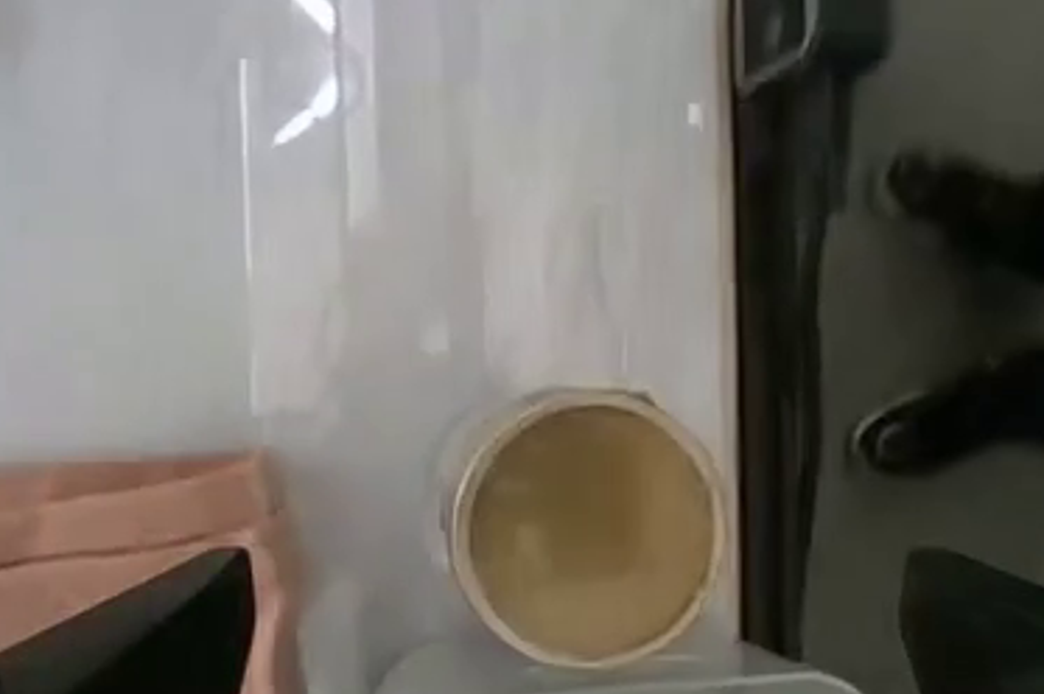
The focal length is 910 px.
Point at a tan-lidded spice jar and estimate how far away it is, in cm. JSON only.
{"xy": [589, 530], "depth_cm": 18.9}
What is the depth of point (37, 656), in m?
0.075
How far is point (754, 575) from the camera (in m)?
0.316
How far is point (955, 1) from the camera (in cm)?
112.5
